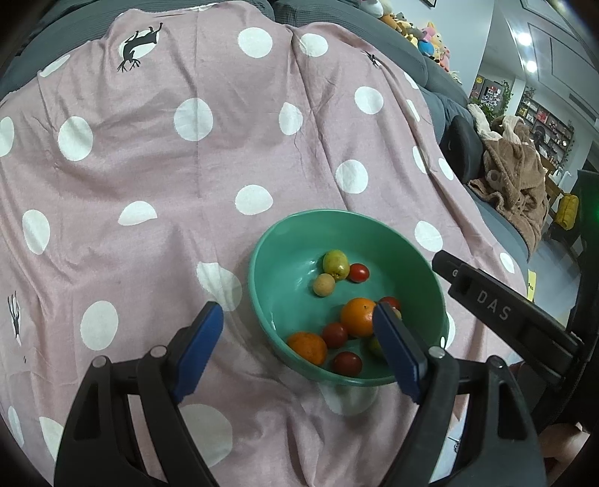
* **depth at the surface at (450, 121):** 71.0 cm.
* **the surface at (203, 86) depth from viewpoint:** 26.5 cm.
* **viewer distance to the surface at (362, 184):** 41.7 cm.
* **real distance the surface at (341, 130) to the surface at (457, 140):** 66.8 cm.
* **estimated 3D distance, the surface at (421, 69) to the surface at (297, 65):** 66.8 cm.
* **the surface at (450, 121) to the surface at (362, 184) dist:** 72.0 cm.
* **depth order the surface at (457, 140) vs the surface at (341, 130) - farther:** The surface at (457, 140).
